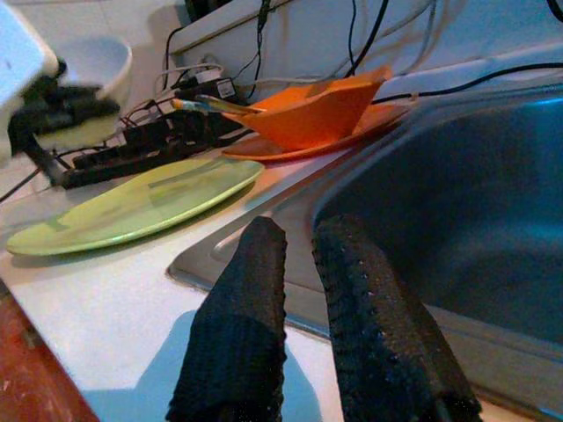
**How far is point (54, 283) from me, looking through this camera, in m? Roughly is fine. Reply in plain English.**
About 0.25 meters from the camera.

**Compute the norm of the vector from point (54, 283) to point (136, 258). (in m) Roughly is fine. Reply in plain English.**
I'd say 0.06 meters.

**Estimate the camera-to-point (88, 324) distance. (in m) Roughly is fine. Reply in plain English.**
I'd estimate 0.19 meters.

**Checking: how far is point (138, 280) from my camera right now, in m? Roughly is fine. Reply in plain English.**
Point (138, 280) sits about 0.22 meters away.

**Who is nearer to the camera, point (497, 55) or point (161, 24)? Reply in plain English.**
Point (497, 55) is in front.

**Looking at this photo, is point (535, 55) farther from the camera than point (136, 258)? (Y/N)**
Y.

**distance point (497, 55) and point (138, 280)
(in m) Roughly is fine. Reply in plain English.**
They're about 0.49 meters apart.

